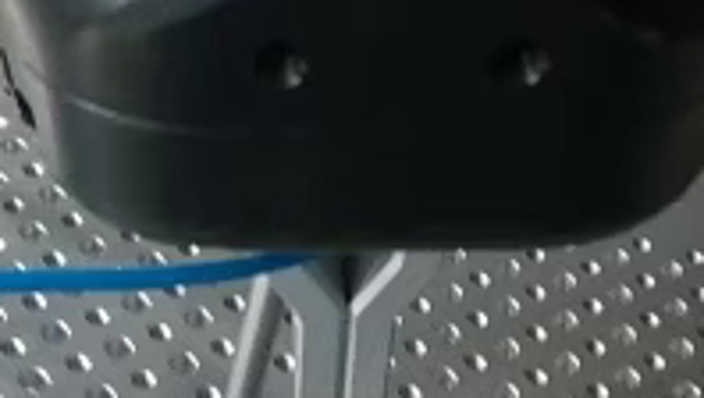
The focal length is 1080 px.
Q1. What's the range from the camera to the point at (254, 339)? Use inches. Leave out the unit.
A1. 9.6

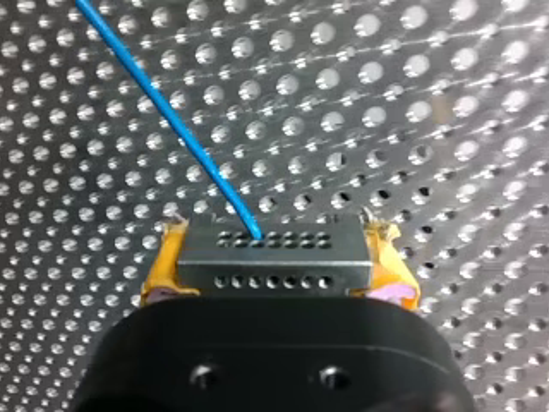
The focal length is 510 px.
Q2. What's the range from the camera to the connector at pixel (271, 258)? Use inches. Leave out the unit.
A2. 4.4

